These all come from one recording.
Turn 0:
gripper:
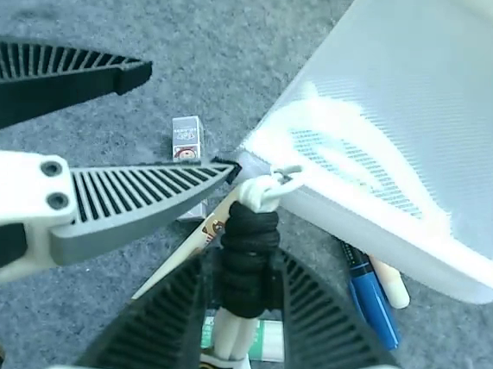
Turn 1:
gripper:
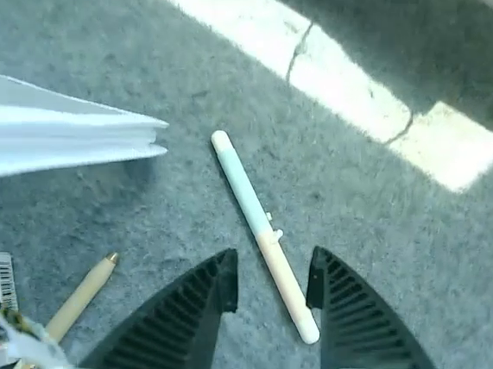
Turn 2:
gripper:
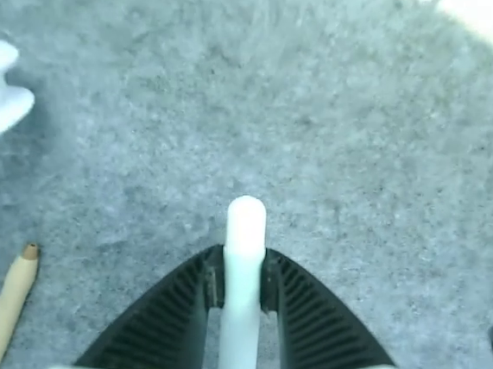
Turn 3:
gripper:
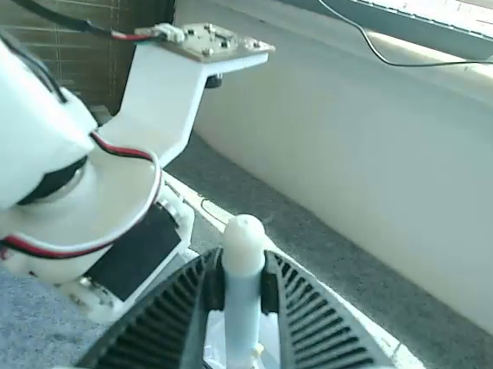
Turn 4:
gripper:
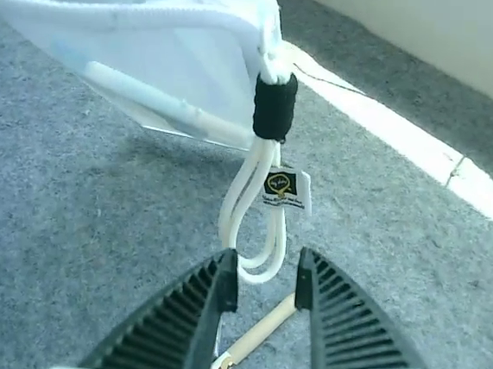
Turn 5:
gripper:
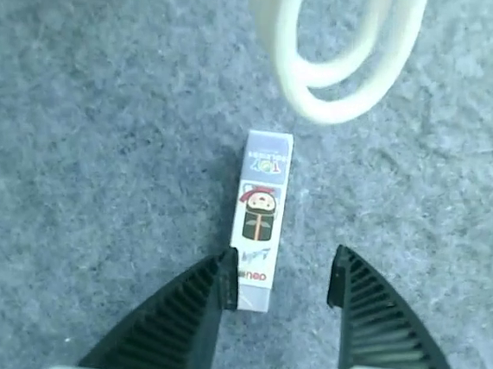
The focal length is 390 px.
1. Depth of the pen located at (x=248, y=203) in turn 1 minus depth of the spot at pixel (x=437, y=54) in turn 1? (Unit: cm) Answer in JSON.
{"answer_cm": -4.6}
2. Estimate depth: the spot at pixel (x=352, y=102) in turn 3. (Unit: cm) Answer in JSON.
{"answer_cm": 48.5}
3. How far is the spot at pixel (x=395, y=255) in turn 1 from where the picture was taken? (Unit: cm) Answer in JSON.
{"answer_cm": 25.0}
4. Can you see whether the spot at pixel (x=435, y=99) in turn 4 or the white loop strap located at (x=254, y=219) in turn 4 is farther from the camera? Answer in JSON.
{"answer": "spot at pixel (x=435, y=99) in turn 4"}
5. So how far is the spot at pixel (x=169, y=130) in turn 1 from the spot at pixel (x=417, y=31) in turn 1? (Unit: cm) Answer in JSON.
{"answer_cm": 20.2}
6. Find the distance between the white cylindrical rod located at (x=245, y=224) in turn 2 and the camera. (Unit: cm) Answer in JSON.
{"answer_cm": 12.8}
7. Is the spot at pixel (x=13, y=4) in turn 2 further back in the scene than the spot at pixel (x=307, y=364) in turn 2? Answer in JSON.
{"answer": true}
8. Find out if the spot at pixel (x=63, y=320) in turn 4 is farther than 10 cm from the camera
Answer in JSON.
{"answer": true}
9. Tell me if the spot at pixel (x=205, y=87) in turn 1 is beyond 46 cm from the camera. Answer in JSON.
{"answer": false}
